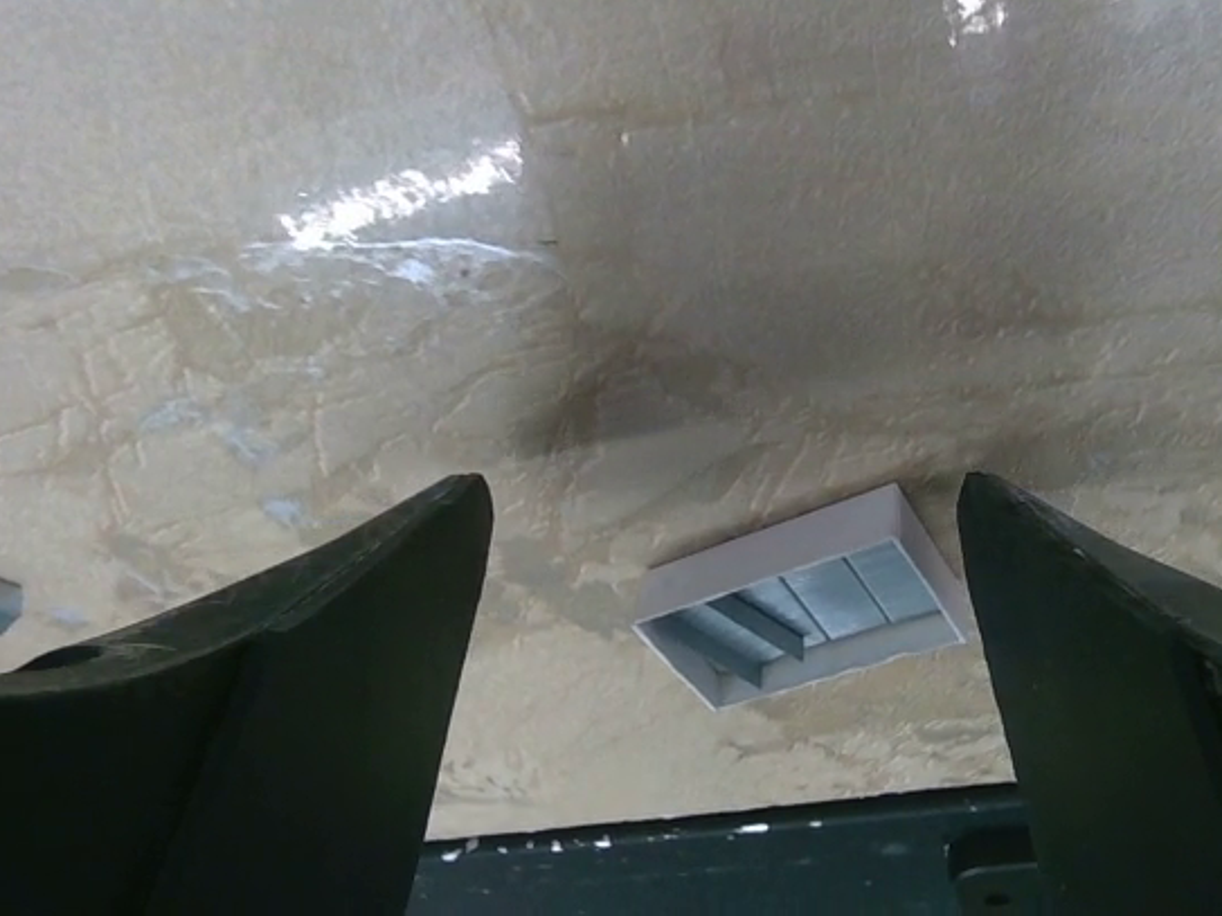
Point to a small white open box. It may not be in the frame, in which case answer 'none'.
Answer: [809, 595]
